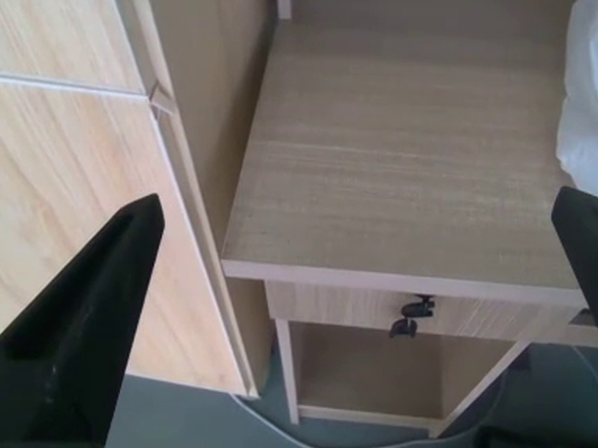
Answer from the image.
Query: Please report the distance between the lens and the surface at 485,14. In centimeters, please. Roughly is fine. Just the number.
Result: 61
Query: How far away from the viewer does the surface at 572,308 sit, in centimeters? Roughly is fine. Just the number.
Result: 45
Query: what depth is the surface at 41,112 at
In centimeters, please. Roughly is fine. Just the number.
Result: 40
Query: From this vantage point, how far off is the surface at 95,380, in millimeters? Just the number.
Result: 95
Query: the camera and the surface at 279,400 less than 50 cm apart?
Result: no
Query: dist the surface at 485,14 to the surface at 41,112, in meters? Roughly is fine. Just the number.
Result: 0.50
